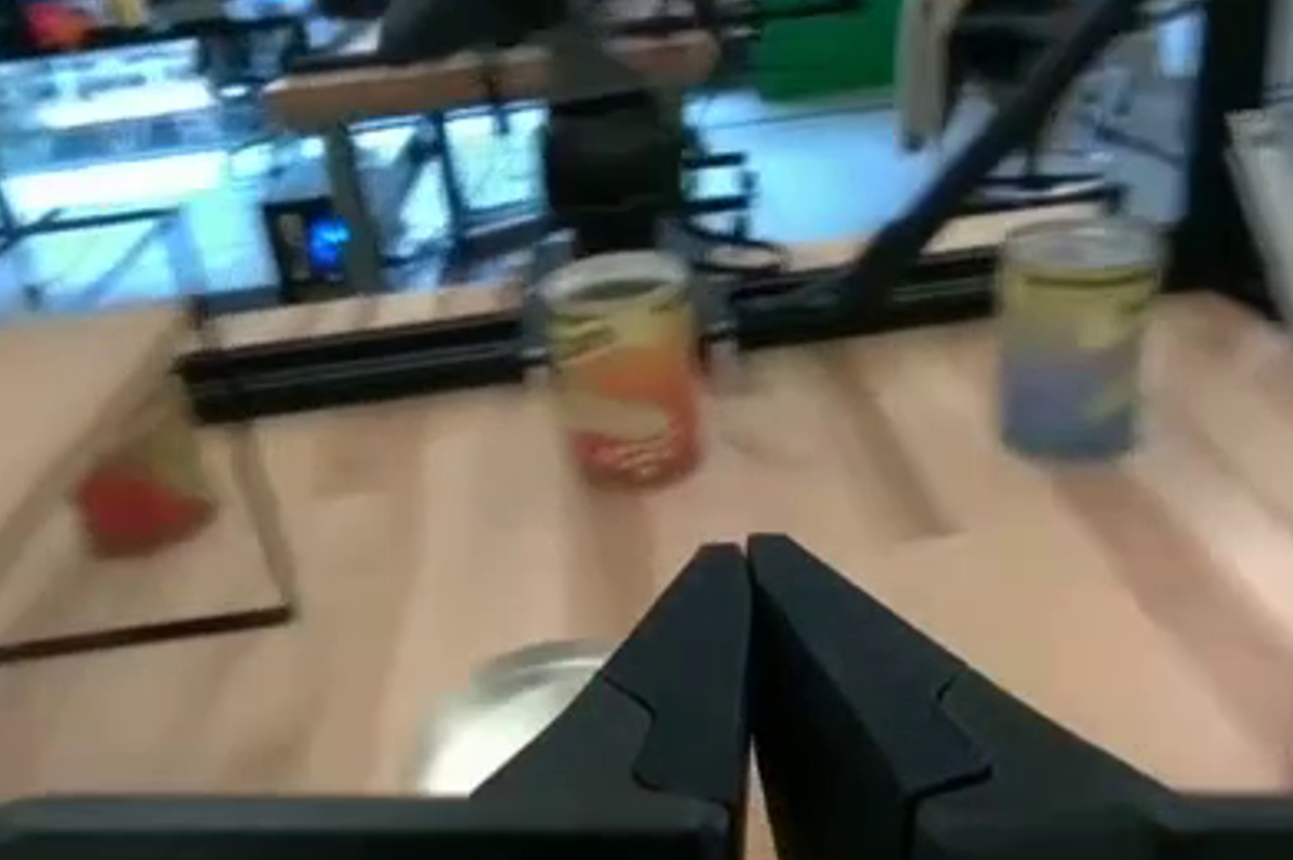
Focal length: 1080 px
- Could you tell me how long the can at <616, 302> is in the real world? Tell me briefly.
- A ruler laid along the can at <616, 302> would read about 0.109m.
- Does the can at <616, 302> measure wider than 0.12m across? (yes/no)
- No
